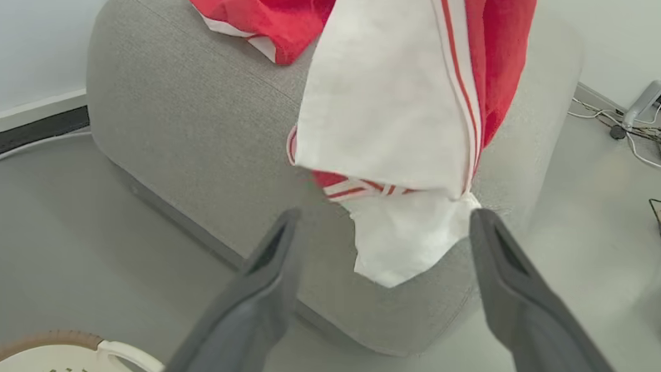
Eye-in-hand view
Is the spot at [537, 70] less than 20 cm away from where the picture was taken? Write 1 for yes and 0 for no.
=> 0
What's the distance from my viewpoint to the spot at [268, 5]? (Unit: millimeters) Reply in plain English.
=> Looking through the camera, the spot at [268, 5] is about 365 mm away.
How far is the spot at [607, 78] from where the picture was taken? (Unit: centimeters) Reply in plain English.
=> The spot at [607, 78] appears at a camera distance of 134.3 cm.
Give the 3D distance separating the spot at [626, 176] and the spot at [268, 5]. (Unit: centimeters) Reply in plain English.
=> The spot at [268, 5] lies at a distance from the spot at [626, 176] of about 121.3 cm.
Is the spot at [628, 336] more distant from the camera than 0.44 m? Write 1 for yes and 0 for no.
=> 1
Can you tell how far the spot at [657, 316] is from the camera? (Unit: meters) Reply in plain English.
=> From where the picture was taken, the spot at [657, 316] is about 0.713 m away.
